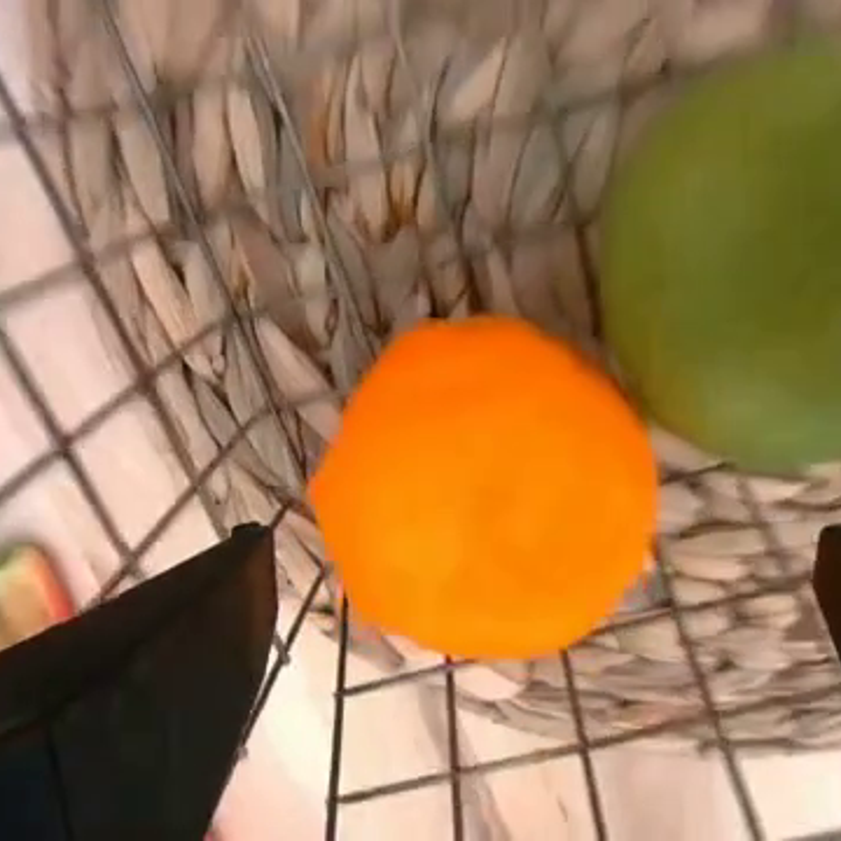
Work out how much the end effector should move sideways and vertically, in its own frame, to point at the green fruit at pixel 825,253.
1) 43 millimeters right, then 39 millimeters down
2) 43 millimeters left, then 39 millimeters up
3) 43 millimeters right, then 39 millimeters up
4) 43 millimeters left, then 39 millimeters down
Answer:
3) 43 millimeters right, then 39 millimeters up
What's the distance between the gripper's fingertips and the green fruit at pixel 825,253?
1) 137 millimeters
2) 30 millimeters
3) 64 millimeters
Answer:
3) 64 millimeters
